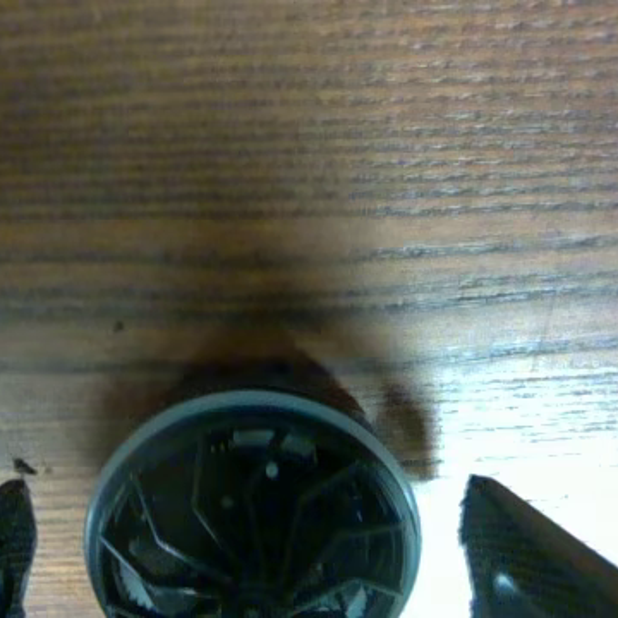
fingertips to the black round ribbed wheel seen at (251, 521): 11 mm
